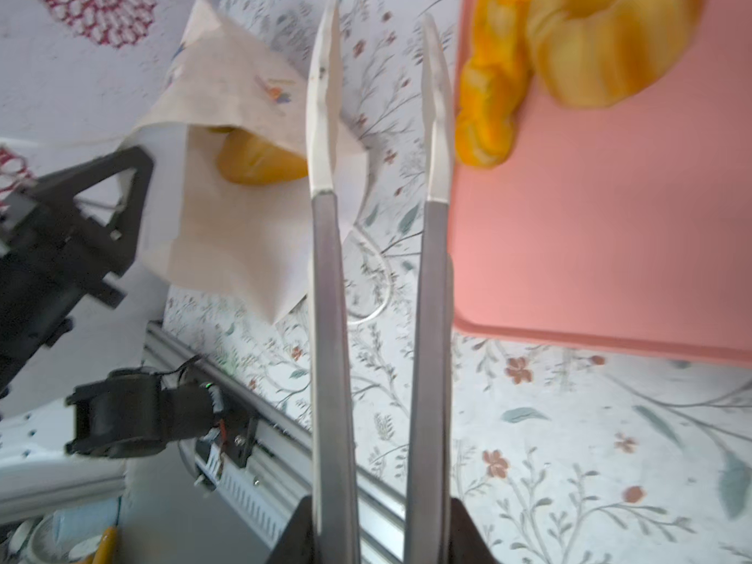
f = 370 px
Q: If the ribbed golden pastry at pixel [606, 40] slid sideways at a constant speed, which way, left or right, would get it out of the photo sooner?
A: right
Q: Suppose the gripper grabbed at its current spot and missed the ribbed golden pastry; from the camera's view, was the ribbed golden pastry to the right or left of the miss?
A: right
